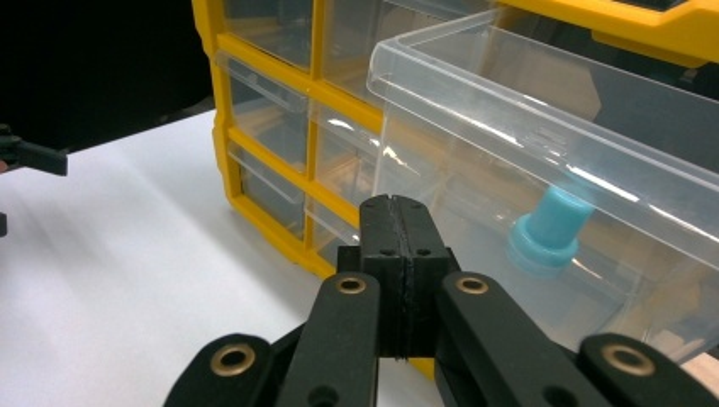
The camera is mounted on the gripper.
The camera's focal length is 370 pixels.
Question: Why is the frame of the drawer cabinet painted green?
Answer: The cabinet's frame is actually yellow, not green.

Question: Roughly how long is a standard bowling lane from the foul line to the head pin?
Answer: It is about 18.3 metres, or 60 feet, long.

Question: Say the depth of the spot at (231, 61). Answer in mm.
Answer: 327

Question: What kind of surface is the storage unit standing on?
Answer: A smooth white tabletop

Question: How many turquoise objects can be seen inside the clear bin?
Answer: There is one turquoise object inside it.

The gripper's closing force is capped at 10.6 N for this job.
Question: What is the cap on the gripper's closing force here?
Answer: The closing force is capped at 10.6 N.

